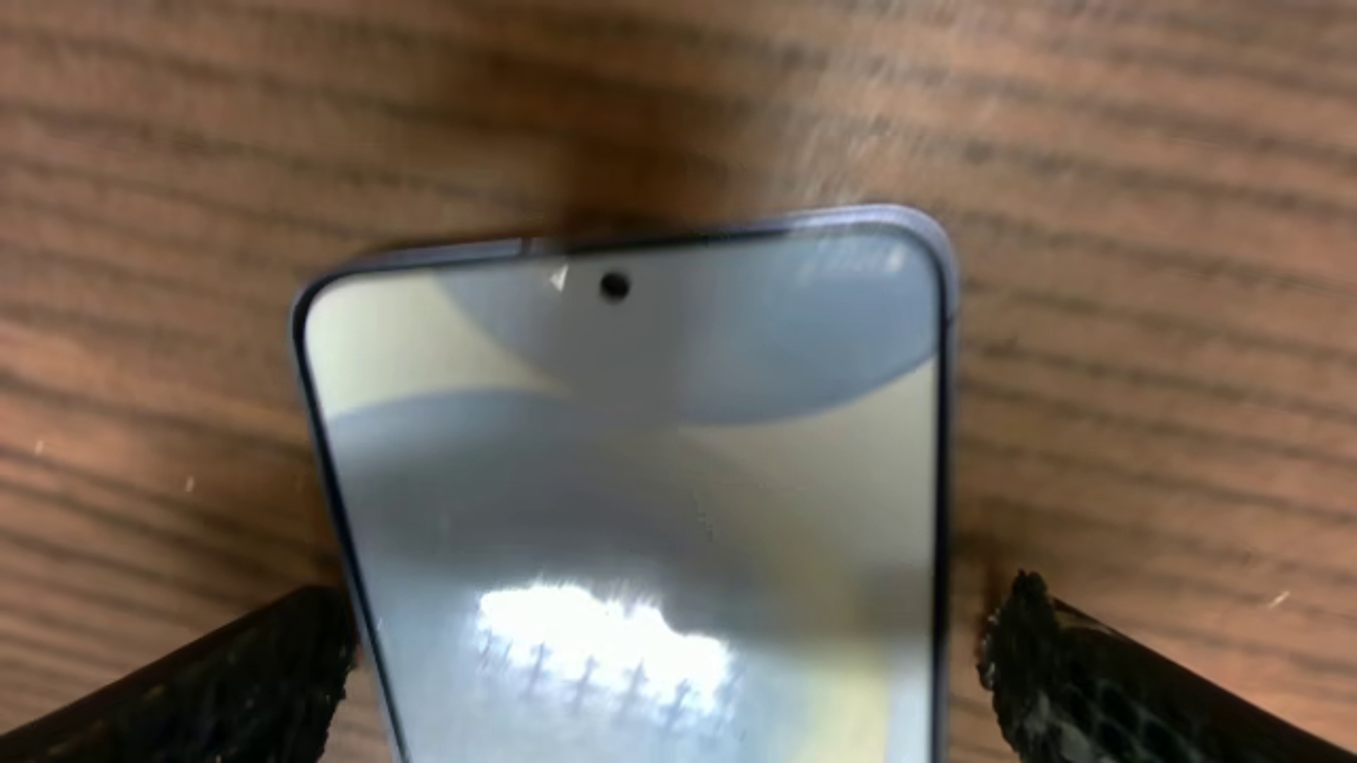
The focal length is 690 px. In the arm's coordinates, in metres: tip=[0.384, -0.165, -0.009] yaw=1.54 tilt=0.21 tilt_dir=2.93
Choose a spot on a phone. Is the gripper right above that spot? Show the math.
Phone: pixel (628, 420)
Going straight down, the gripper lands at: (672, 617)
Gap right in the picture ≈ -0.006 m
Gap up in the picture ≈ 0.029 m
Picture right, in the arm's axes = (cos(yaw), sin(yaw)) = (cos(1.54), sin(1.54)) = (0.031, 1.000)
Picture up, in the arm's axes = (-sin(yaw), cos(yaw)) = (-1.000, 0.031)
Move = gap right · picture right + gap up · picture up = -0.006 · (0.031, 1.000) + 0.029 · (-1.000, 0.031) = (-0.029, -0.005) m
New position = tip + move = (0.384, -0.165) + (-0.029, -0.005) = (0.355, -0.170) m
Length of the move = √((-0.029)² + (-0.005)²) = 0.029 m
Lined up (within 0.02 m)? 0.029 ≥ 0.02, so no
